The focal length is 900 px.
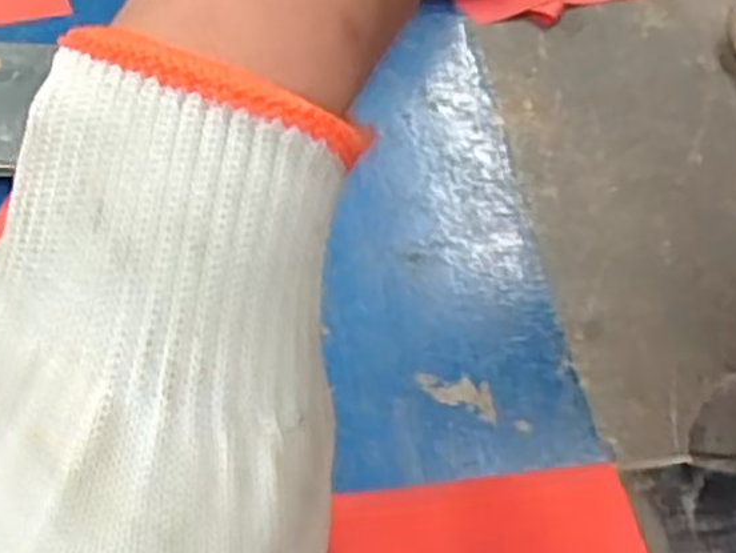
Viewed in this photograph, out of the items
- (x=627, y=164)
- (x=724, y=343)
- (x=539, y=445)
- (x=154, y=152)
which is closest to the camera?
(x=154, y=152)

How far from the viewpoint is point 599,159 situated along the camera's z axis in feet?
1.677

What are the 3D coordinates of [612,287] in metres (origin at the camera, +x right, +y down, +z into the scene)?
(0.118, 0.005, 0.457)

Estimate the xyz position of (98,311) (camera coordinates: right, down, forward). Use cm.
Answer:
(-4.5, 0.6, 14.7)

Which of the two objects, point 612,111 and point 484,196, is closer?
point 484,196

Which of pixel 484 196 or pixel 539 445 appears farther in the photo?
pixel 484 196

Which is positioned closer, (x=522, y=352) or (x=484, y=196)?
(x=522, y=352)

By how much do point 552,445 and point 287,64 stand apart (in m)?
0.275

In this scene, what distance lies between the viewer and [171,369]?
14.7cm

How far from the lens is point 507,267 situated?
45.3 centimetres

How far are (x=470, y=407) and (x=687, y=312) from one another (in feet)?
0.414

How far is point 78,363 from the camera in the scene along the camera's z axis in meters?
0.147

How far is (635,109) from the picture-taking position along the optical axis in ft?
1.776

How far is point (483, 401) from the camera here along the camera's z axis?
401 millimetres

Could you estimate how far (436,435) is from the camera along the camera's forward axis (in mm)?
387

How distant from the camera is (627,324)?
44.0cm

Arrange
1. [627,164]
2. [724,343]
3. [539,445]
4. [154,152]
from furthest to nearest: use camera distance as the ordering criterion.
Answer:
[627,164], [724,343], [539,445], [154,152]

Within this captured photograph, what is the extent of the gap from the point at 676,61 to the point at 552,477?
406mm

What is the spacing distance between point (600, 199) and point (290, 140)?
0.371 meters

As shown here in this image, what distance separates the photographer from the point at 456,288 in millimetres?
441

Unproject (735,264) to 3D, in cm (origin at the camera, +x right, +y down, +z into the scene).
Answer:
(18.1, -0.6, 47.6)

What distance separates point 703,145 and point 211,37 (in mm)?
434

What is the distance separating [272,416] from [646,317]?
0.323m
